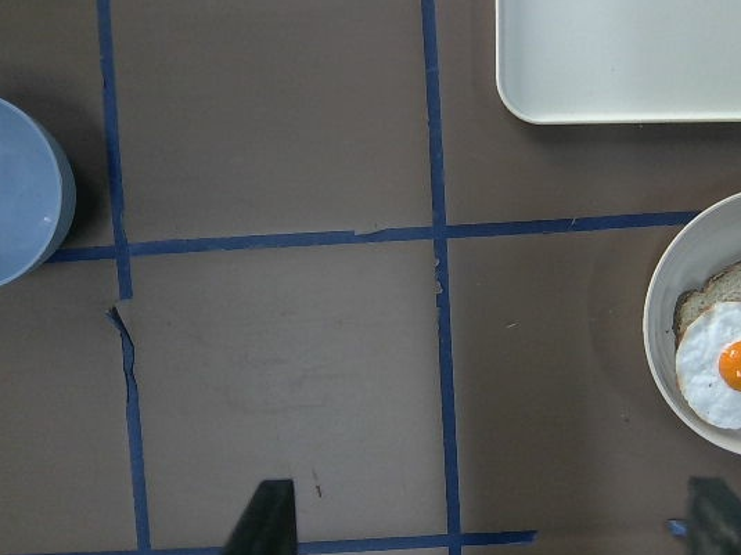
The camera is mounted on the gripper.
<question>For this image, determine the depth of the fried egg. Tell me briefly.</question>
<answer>The distance between the lens and the fried egg is 45.7 cm.</answer>
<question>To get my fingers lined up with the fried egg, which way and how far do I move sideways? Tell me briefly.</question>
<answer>The lateral offset of the fried egg from the gripper fingertips is 20.1 cm right.</answer>
